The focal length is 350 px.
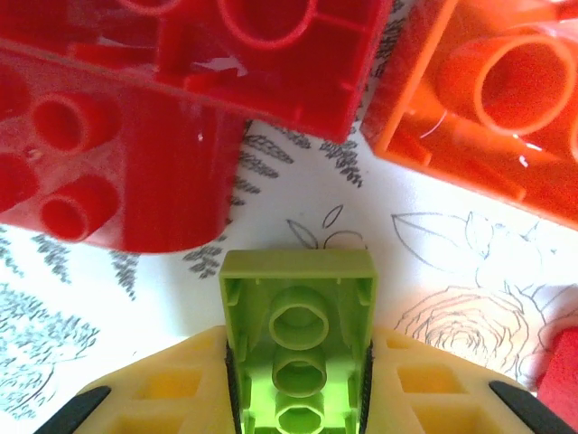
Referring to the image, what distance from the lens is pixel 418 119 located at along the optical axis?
6.9 cm

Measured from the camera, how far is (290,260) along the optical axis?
7.2cm

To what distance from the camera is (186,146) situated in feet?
0.198

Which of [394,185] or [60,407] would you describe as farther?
[394,185]

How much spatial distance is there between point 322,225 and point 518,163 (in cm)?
4.3

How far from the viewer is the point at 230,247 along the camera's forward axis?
8.7 cm

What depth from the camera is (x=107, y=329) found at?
0.101m

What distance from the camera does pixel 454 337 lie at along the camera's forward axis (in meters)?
0.095

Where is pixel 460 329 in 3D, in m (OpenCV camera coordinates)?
(0.045, 0.030, 0.094)

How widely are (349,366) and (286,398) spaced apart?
0.018 m

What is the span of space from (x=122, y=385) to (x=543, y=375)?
0.110 metres

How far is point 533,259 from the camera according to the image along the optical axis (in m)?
0.084

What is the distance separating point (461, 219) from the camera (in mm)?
80

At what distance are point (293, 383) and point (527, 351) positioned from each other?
6.6 centimetres

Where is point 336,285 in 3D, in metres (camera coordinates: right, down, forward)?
(0.009, 0.014, 0.075)

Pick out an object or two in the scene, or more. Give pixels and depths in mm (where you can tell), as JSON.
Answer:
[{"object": "light green lego", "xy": [298, 316], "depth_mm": 79}, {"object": "orange lego", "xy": [488, 99]}]

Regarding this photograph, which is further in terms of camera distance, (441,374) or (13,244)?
(13,244)
